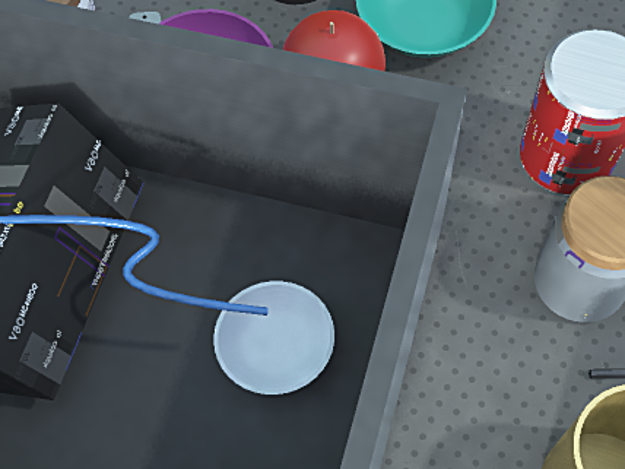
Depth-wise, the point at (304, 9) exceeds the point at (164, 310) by 127mm.
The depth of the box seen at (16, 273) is 579mm.
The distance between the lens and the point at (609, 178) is 582mm.
